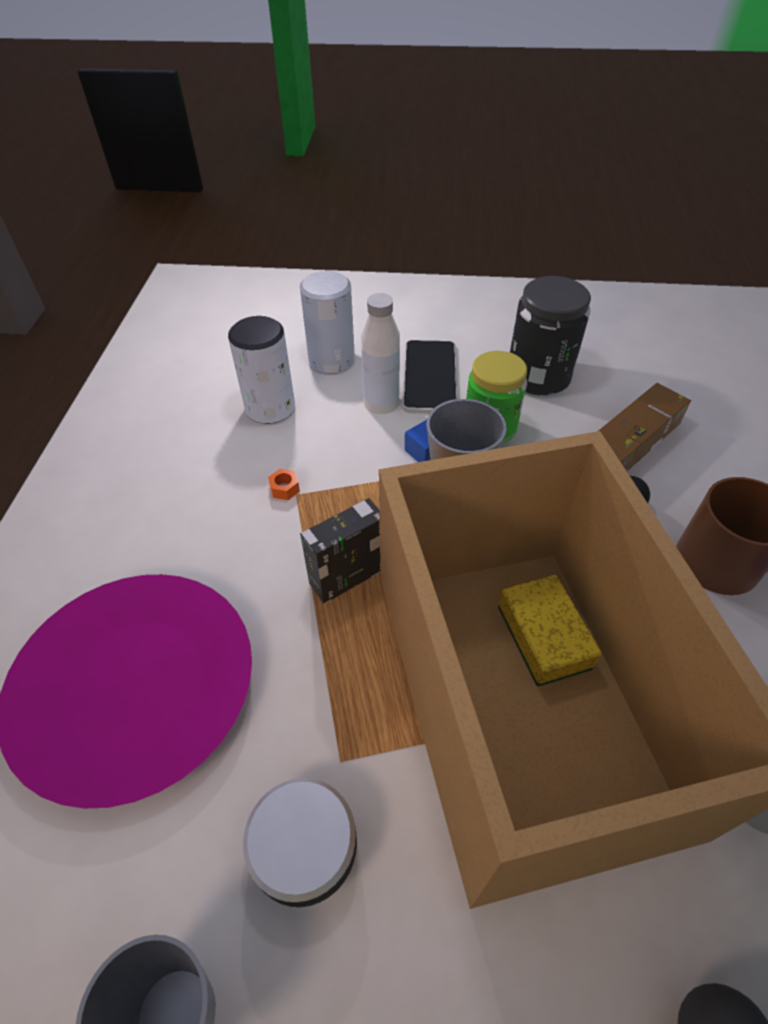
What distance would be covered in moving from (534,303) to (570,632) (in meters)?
0.403

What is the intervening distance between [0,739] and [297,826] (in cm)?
27.2

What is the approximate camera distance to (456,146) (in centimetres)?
297.1

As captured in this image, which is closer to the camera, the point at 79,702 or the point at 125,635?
the point at 79,702

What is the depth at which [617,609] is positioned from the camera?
55.2 centimetres

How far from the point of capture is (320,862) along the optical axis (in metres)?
0.460

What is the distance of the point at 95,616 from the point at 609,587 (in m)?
0.491

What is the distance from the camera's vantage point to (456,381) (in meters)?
0.852

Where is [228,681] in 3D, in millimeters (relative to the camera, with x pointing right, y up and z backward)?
(-142, -155, -573)

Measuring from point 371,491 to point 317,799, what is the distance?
352mm

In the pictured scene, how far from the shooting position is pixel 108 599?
62.8cm

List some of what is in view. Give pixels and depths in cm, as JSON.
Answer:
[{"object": "sponge", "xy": [548, 630], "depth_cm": 57.7}, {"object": "plate", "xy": [124, 691], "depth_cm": 57.7}]

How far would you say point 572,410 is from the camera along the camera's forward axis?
82.4 cm

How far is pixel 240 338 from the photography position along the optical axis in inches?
28.54

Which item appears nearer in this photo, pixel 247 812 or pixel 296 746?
pixel 247 812

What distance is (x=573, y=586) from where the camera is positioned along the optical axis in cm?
63.5

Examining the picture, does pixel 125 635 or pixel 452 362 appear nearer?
pixel 125 635

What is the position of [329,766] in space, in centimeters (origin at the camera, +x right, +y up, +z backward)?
(-4.7, -21.8, -53.7)
